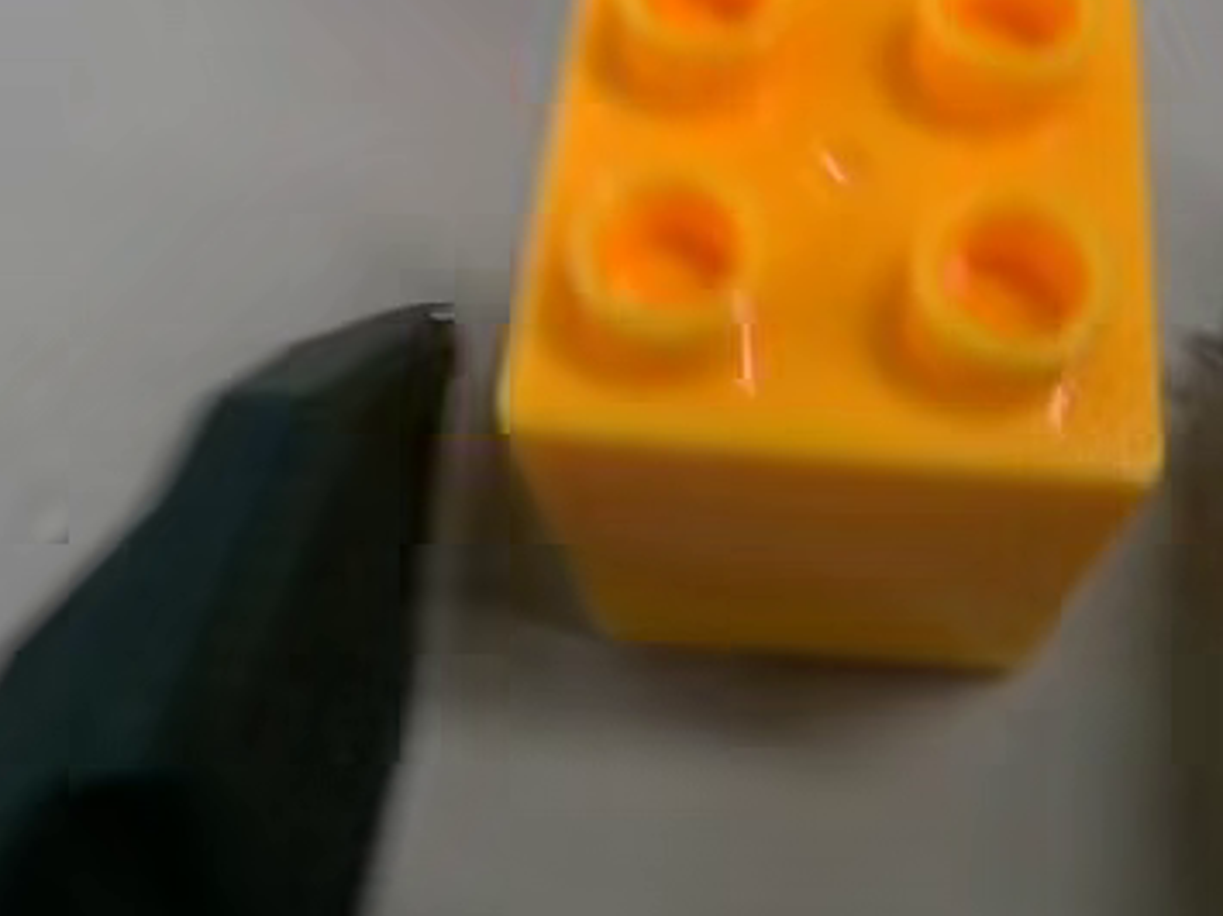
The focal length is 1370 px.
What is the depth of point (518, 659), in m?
0.089
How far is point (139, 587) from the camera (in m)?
0.065
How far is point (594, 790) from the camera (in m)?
0.085
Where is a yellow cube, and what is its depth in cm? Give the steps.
Pixel: (831, 346)
Edges: (518, 273), (1154, 315)
Apparent size = √((1154 - 518)² + (315 - 273)²) = 637 px
Actual size ≈ 3.4 cm
Distance = focal length × actual size / apparent size = 1370 × 3.4 / 637 = 7.3 cm
